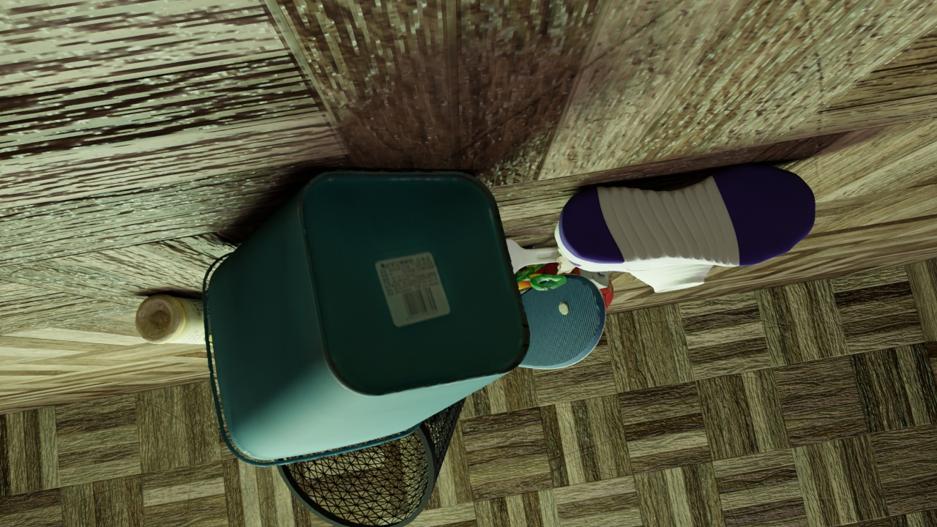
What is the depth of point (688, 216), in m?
0.603
